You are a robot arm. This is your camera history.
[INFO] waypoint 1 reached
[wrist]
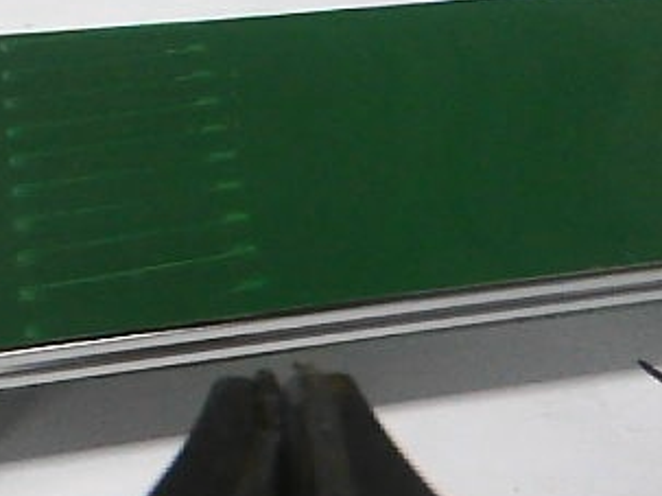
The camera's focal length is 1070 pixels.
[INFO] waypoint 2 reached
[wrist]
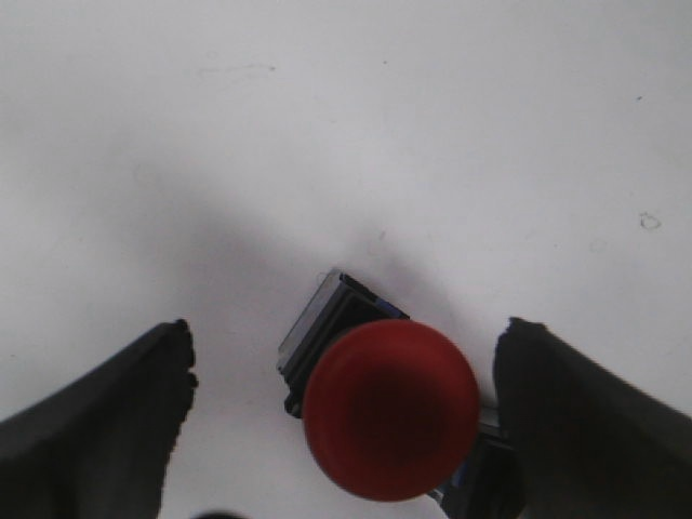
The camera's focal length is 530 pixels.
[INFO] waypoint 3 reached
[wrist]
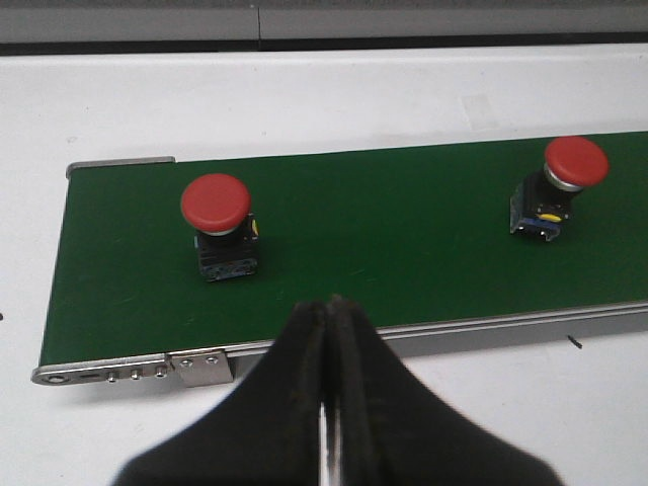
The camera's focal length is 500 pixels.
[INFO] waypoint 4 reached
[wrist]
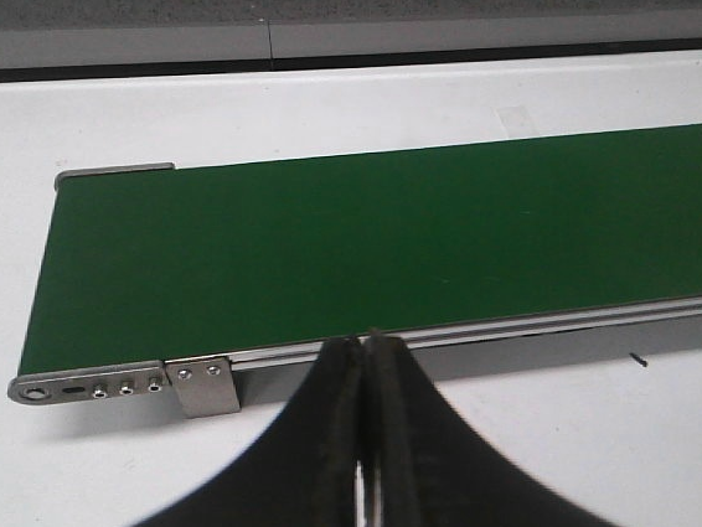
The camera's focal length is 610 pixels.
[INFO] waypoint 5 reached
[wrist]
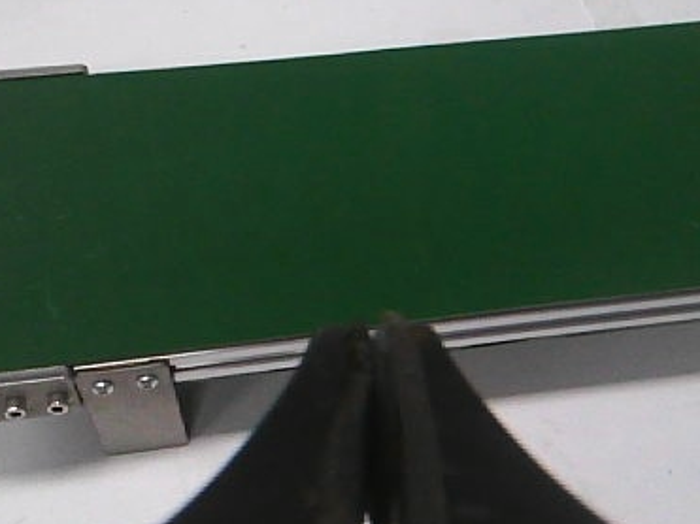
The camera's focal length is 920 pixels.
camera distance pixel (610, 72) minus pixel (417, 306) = 73 mm.
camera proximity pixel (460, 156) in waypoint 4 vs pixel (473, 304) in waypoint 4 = Pixel (473, 304) in waypoint 4.
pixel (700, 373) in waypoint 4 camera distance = 412 mm.
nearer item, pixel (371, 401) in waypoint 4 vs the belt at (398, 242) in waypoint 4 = Pixel (371, 401) in waypoint 4.
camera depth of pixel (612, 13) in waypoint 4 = 594 mm.
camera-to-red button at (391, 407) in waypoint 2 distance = 111 mm.
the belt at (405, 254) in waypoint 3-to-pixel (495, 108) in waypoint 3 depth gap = 177 mm.
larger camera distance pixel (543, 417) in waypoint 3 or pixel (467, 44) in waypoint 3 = Pixel (467, 44) in waypoint 3.
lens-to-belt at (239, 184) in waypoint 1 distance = 384 mm.
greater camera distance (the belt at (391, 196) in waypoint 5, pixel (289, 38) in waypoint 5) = Pixel (289, 38) in waypoint 5.
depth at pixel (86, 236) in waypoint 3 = 340 mm.
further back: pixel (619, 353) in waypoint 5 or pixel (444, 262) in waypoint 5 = Pixel (619, 353) in waypoint 5.
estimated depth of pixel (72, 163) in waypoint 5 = 390 mm.
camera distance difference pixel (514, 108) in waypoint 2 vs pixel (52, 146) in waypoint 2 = 27 mm.
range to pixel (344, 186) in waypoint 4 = 415 mm.
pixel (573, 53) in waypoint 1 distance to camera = 452 mm.
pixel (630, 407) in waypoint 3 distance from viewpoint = 371 mm.
